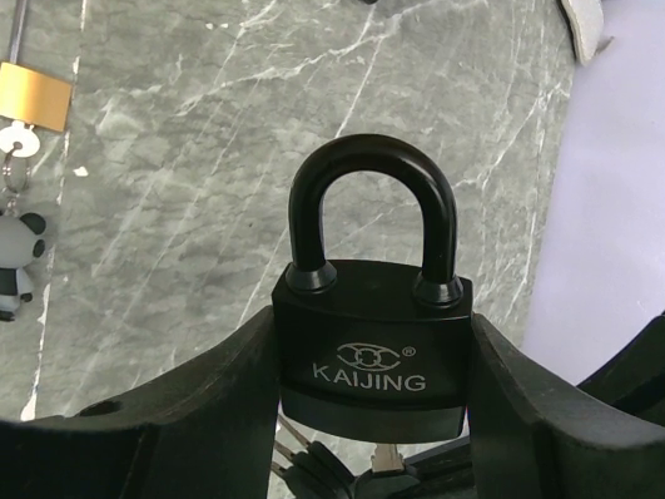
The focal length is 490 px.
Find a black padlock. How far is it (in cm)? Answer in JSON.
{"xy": [373, 334], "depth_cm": 12.3}
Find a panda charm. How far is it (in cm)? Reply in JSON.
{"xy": [20, 243], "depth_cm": 24.0}
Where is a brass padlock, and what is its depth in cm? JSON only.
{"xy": [34, 97], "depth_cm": 24.2}
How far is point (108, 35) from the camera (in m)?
0.271
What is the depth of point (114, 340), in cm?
30.1
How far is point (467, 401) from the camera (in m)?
0.136
